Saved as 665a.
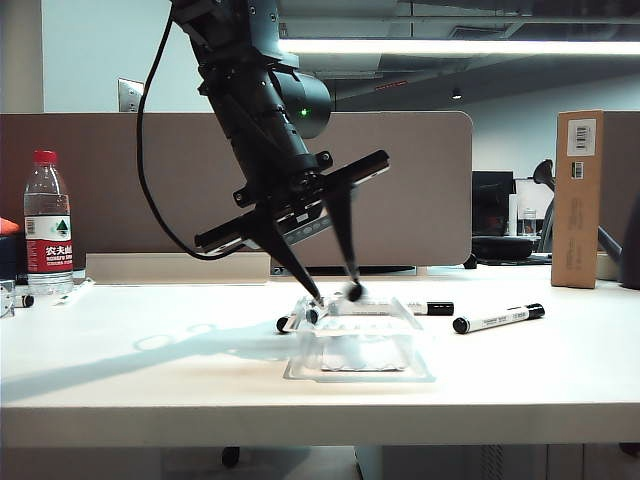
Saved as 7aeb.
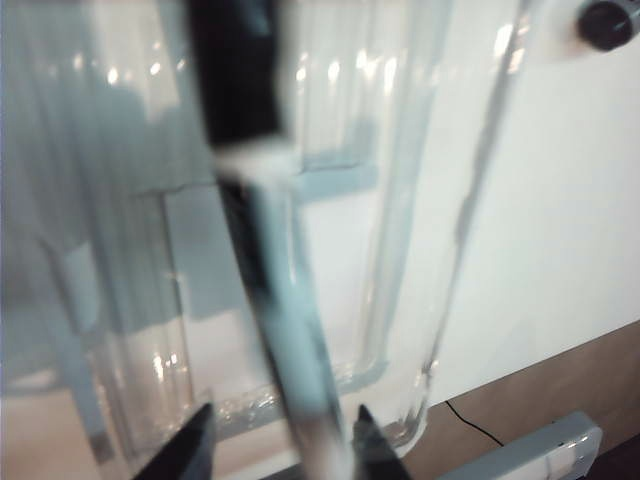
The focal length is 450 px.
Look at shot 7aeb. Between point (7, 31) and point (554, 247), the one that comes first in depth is point (7, 31).
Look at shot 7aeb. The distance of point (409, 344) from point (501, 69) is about 111 mm.
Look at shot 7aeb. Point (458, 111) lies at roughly 137 mm from the camera.
